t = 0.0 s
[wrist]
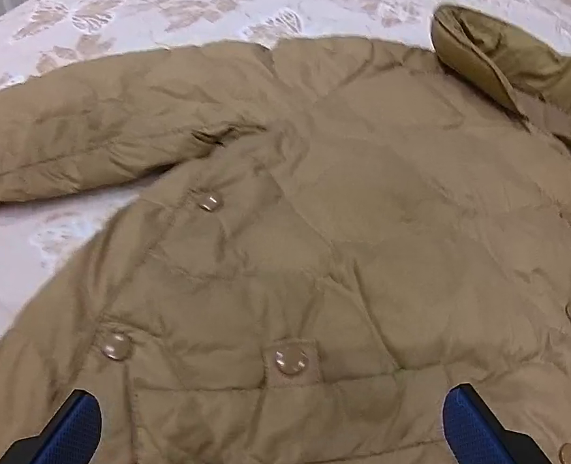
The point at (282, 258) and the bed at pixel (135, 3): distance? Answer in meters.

~0.438 metres.

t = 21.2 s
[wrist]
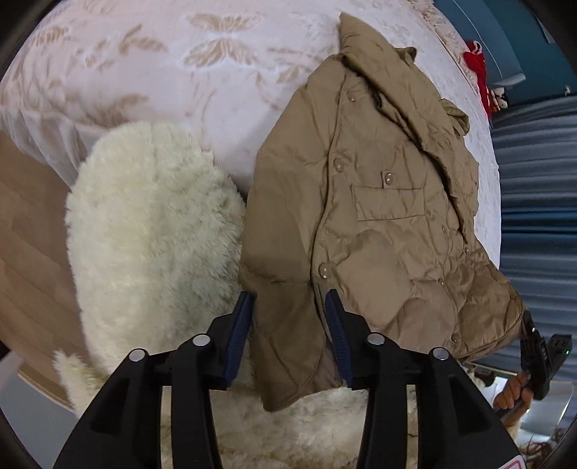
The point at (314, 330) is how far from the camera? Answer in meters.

~0.136 metres.

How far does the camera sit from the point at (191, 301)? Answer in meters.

~0.130 metres.

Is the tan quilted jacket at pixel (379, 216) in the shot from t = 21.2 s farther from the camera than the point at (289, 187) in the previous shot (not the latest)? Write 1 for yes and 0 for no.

0

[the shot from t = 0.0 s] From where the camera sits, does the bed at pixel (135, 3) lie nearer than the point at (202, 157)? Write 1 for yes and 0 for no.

0

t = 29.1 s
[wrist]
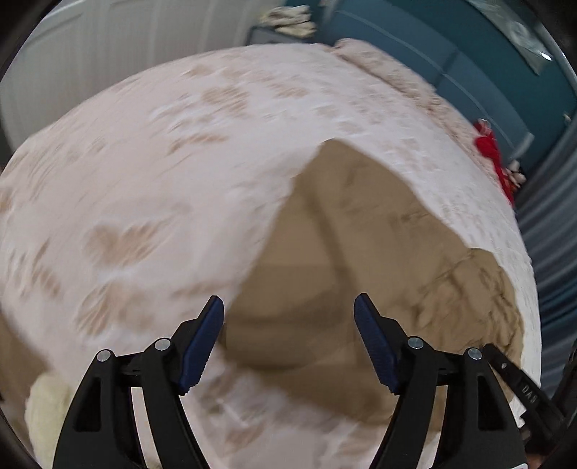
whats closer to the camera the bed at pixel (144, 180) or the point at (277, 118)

The bed at pixel (144, 180).

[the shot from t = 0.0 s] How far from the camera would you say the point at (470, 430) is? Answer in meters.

~0.089 metres.

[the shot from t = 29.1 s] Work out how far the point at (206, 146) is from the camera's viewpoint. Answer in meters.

~0.233 metres.

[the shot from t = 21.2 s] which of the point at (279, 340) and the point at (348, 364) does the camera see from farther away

The point at (279, 340).

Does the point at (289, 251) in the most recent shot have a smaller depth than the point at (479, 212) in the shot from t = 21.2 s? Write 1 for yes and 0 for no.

1

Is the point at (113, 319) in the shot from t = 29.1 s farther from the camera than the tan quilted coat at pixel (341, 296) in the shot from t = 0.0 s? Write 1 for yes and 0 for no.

0

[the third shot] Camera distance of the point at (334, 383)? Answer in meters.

~0.129 metres.

